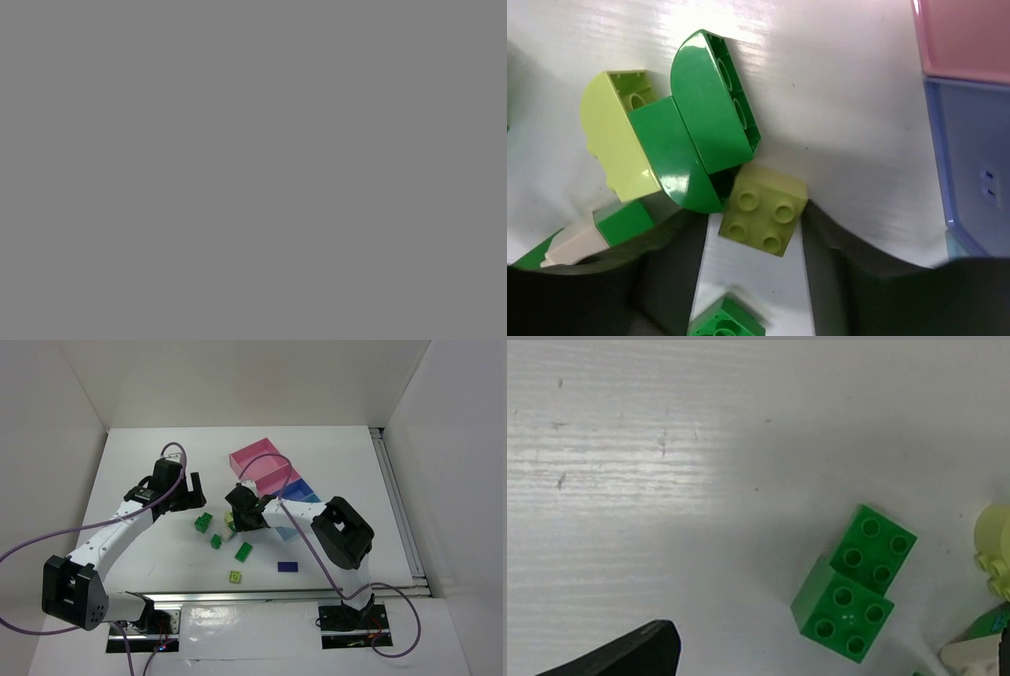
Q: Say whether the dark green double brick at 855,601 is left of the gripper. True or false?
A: false
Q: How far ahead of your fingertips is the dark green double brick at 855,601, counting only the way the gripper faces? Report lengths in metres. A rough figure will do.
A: 0.06m
